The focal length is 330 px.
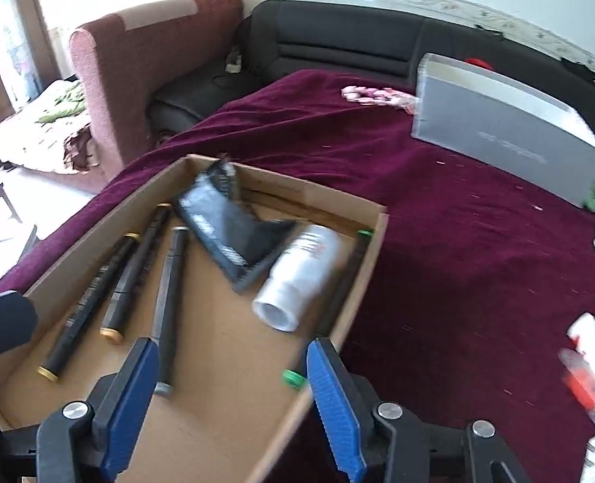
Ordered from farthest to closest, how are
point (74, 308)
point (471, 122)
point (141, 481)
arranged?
1. point (471, 122)
2. point (74, 308)
3. point (141, 481)

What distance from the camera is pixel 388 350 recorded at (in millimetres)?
214

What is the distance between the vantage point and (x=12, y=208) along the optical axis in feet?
3.446

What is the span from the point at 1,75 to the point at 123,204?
301.3 centimetres

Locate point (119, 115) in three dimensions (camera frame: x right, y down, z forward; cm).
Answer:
(-67.0, -51.3, 111.1)

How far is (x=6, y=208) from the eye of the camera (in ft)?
3.470

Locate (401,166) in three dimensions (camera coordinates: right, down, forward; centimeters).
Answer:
(12.2, -8.7, 36.9)

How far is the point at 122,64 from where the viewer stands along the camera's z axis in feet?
3.296

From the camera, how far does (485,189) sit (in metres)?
0.358

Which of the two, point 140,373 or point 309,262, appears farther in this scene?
point 309,262

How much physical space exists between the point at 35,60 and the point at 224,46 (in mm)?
2059

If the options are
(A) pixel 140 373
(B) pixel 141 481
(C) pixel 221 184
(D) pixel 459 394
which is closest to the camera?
(A) pixel 140 373

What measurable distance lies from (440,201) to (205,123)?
12.69 inches

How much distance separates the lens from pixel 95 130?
1173mm

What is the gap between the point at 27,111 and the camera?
1.612 meters

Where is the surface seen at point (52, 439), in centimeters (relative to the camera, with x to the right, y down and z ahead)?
(-5.2, 4.4, 4.9)

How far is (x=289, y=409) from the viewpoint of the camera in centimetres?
18.0

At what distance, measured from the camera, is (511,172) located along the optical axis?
0.387 metres

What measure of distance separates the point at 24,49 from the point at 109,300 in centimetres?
316.5

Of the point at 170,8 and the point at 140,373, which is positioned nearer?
the point at 140,373

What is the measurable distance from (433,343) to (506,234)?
16.9 centimetres

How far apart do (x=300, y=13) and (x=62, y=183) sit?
1.609 metres

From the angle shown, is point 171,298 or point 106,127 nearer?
point 171,298
